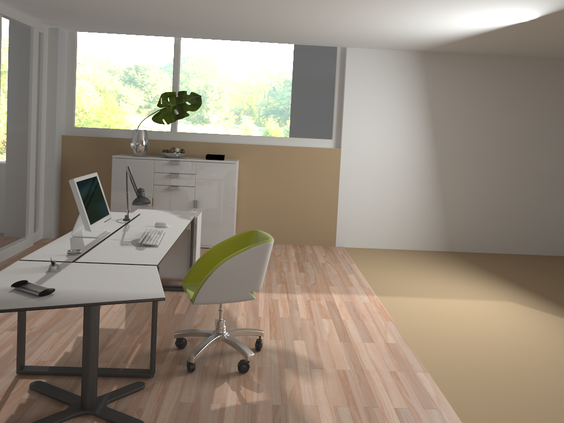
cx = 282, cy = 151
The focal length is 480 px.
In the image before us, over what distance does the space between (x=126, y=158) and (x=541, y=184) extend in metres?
5.44

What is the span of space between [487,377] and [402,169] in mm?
3527

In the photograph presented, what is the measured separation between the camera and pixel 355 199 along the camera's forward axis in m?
6.42

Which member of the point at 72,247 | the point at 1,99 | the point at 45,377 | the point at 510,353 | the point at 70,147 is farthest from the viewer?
the point at 70,147

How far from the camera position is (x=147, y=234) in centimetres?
354

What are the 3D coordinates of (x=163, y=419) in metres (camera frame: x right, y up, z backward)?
(-0.62, -1.39, -2.52)

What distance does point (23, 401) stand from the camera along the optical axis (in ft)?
8.57

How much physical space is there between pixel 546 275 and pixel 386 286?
2.12 m

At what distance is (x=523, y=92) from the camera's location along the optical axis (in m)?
6.44

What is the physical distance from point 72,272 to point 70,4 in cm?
307

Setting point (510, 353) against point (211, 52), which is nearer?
point (510, 353)

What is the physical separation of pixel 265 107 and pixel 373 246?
2.35 m

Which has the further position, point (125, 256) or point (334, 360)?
point (334, 360)

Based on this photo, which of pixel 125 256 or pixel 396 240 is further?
pixel 396 240

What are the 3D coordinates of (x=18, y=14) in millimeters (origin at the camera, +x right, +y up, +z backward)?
(-2796, 1453, -5142)

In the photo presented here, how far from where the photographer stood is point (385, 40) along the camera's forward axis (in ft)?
18.7

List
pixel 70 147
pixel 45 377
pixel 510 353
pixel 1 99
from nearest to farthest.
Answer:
pixel 45 377 → pixel 510 353 → pixel 1 99 → pixel 70 147

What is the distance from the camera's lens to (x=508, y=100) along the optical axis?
644 cm

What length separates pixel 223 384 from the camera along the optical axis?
288 cm

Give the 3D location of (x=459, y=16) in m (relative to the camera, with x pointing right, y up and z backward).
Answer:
(1.60, 1.22, -4.38)

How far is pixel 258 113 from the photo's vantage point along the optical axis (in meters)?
6.43

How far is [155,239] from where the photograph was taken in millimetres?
3393

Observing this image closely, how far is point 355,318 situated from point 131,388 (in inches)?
75.6
